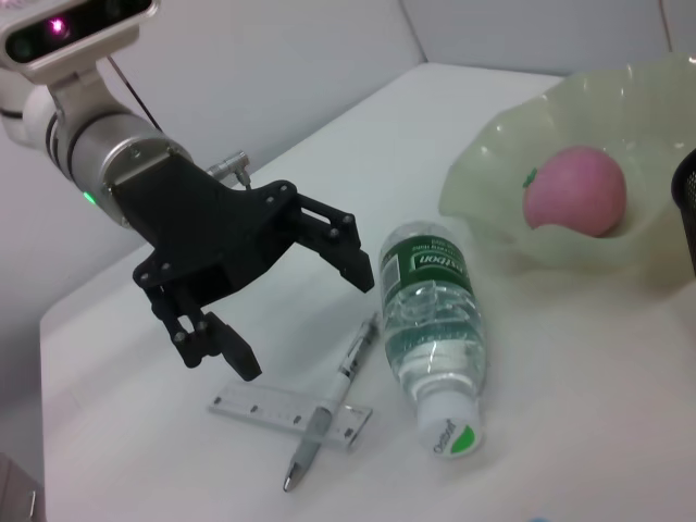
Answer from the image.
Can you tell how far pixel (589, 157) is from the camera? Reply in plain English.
Along the camera's viewing axis, pixel (589, 157) is 16.8 in out.
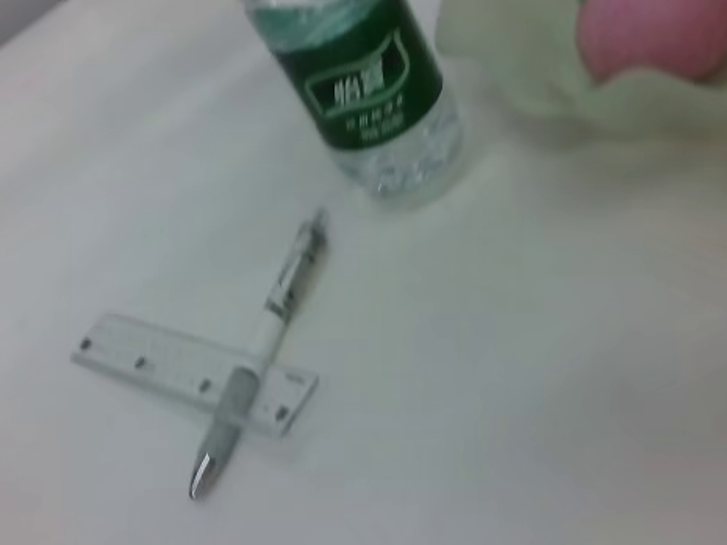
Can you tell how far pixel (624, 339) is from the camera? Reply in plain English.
Along the camera's viewing axis, pixel (624, 339) is 13.1 in out.
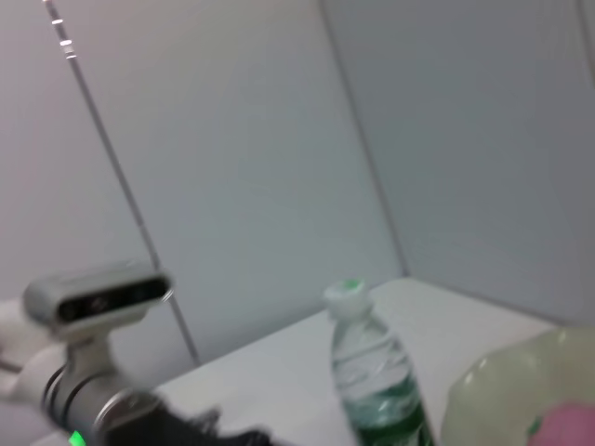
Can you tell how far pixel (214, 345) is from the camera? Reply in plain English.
Along the camera's viewing axis, pixel (214, 345) is 32.7 in out.
